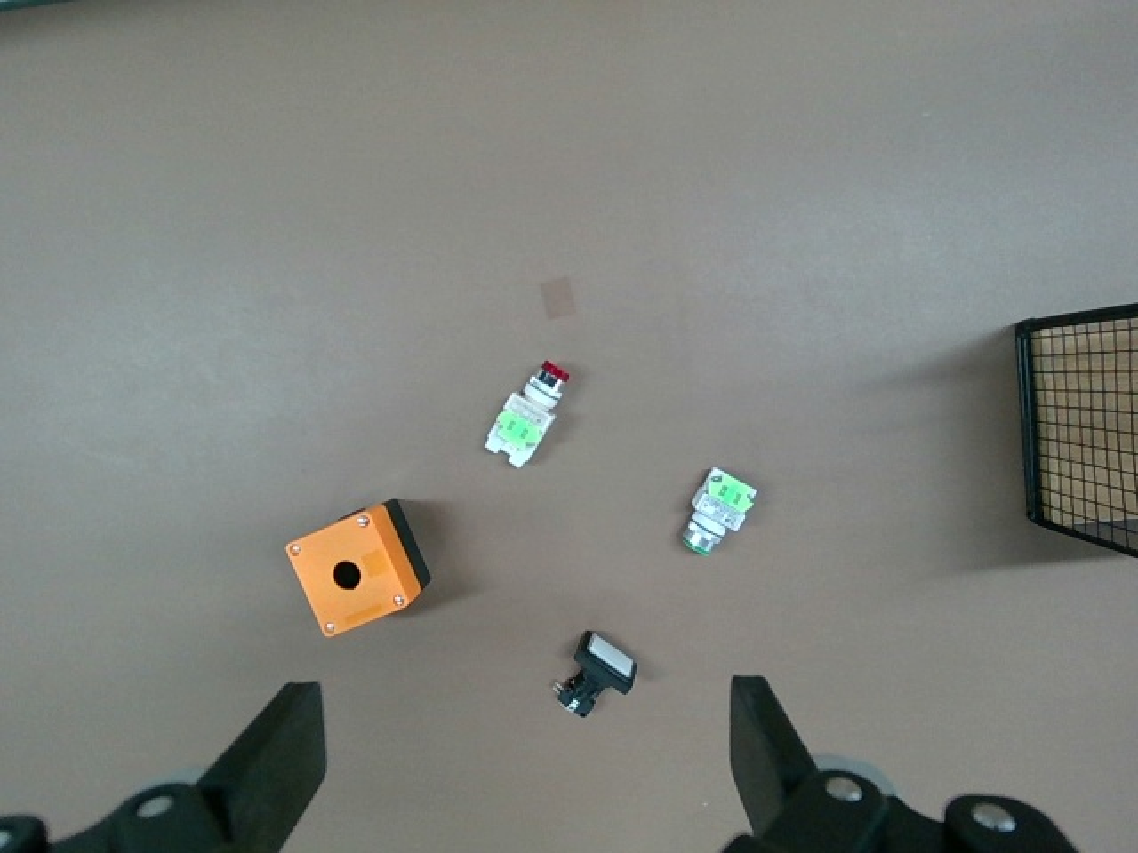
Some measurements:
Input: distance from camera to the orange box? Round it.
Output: 20 inches
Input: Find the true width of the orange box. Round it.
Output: 4 inches
